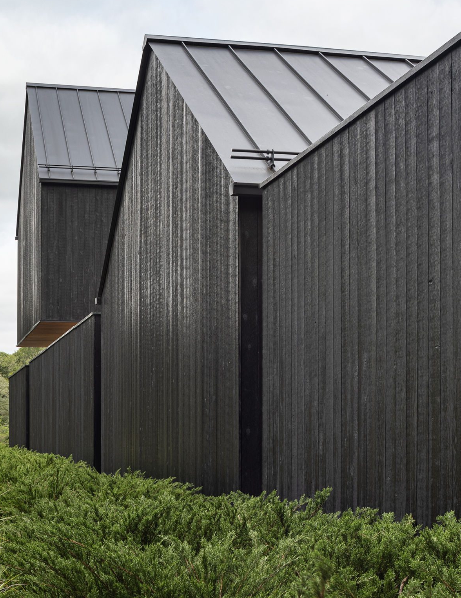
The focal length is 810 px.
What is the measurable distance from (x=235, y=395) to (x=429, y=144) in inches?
126

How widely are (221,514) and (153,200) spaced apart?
22.2 ft

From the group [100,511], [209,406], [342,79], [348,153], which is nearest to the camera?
[100,511]

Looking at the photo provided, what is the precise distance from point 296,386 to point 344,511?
4.31 ft

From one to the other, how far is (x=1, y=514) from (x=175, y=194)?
4.17 meters

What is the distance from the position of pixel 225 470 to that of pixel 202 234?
94.3 inches

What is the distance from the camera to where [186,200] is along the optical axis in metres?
8.75

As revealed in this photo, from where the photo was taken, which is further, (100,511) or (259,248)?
(259,248)

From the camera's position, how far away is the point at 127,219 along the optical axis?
40.0ft

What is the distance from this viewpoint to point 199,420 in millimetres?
8032

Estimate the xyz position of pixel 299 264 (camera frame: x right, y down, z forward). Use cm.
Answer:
(52, -26, 613)

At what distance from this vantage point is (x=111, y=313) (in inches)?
504

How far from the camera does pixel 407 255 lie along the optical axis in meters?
4.62

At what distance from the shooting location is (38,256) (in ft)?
66.7

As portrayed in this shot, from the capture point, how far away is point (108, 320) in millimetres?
12996

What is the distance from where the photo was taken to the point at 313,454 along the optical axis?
5.73m

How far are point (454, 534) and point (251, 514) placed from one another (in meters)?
1.17

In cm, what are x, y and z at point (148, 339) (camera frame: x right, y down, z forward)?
(-105, 53, 1041)

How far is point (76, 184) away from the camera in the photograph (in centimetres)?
2024

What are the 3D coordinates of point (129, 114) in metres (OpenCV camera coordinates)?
(-2.78, -5.10, 22.88)

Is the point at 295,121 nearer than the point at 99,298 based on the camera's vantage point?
Yes

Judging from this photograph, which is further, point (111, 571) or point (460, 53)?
point (460, 53)

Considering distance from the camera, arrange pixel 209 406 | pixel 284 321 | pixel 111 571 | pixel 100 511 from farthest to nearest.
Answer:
1. pixel 209 406
2. pixel 284 321
3. pixel 100 511
4. pixel 111 571
